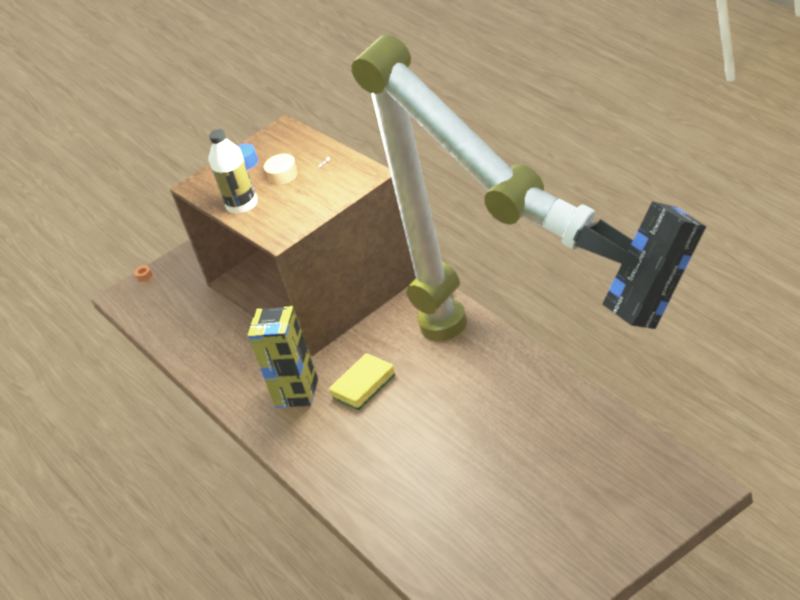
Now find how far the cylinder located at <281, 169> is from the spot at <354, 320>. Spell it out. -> one foot
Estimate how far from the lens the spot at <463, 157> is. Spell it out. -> nine feet
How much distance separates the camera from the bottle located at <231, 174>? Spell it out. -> eleven feet
